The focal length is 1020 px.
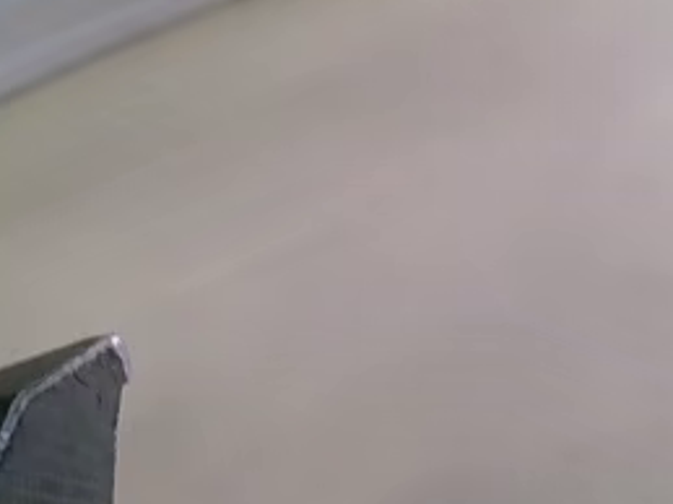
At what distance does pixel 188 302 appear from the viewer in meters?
0.16

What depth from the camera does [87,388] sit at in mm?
93

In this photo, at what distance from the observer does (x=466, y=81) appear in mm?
176

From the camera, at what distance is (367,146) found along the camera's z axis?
0.17 m

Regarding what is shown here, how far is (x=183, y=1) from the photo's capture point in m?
0.17

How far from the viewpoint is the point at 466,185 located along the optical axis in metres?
0.17

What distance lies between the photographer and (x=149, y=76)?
0.568ft

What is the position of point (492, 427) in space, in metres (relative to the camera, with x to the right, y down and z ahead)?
(0.023, 0.026, 0.149)

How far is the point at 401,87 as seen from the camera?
175 mm

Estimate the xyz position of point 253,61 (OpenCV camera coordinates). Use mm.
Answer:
(-14, -32, 175)

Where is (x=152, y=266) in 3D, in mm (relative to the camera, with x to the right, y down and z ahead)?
(-29, 2, 161)

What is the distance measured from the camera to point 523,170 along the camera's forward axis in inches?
6.70
